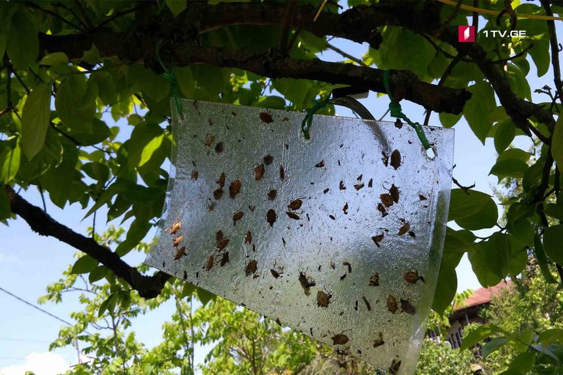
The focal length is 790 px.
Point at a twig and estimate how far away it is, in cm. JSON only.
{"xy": [442, 80], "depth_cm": 71.2}
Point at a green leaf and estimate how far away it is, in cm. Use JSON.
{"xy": [36, 119], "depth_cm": 76.6}
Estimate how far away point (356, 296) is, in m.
0.605
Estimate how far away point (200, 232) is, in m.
0.706
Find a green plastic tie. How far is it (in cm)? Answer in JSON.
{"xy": [402, 116], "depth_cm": 59.9}
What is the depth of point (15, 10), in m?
0.859
